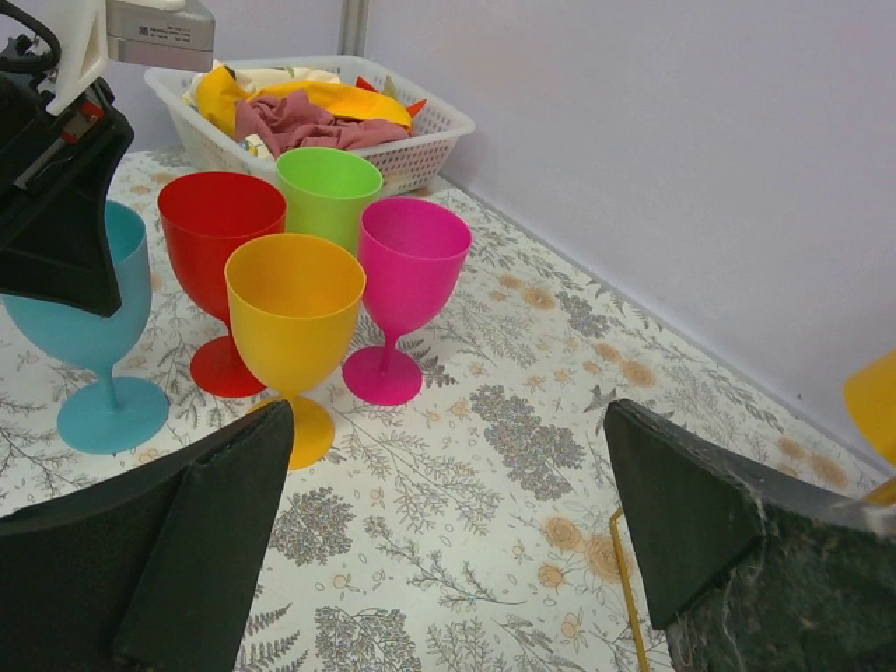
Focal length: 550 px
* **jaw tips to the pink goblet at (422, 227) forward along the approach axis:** 277 mm
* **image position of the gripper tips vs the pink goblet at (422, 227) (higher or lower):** Lower
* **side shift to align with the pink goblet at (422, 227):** Left by 25 mm
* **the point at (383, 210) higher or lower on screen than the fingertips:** Higher
